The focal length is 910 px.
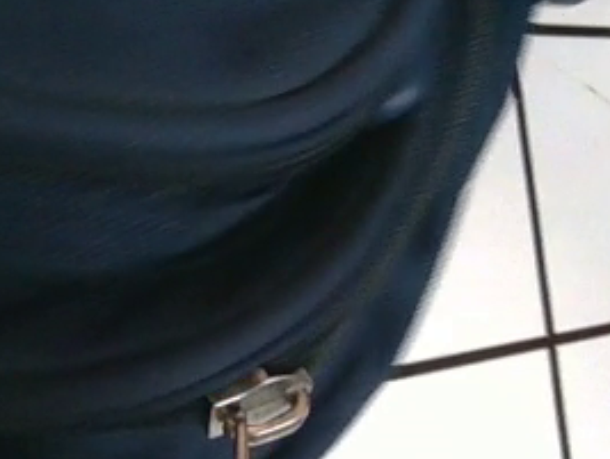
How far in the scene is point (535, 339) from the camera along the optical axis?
11.36 inches

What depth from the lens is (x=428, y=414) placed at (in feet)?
0.857

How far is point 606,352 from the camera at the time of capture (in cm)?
30.6

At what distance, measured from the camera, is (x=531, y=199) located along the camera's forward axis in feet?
0.969

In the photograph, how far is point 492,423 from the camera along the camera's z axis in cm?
27.4

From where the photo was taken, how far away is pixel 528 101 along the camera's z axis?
0.982ft

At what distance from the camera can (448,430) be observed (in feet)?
0.869

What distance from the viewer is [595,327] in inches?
11.98

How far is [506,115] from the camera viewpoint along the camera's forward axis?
0.291 metres
